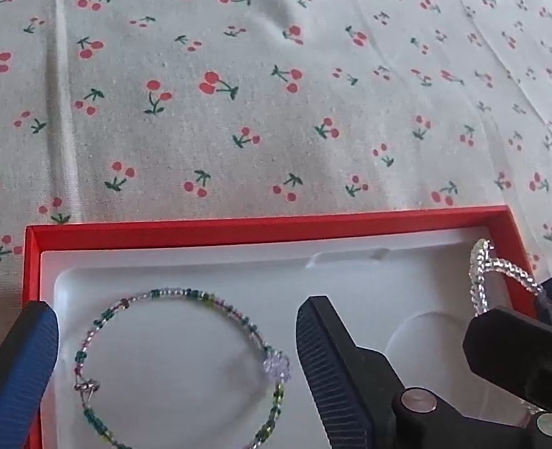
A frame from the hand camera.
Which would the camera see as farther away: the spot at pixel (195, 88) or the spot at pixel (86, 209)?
Between the spot at pixel (195, 88) and the spot at pixel (86, 209), the object deeper in the scene is the spot at pixel (195, 88).
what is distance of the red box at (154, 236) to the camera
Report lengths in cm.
From the lens, the red box at (154, 236) is about 13.6 cm away.
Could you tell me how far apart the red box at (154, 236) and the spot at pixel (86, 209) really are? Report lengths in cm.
A straight line from the red box at (154, 236) to the spot at pixel (86, 209) would be 5.9 cm long.
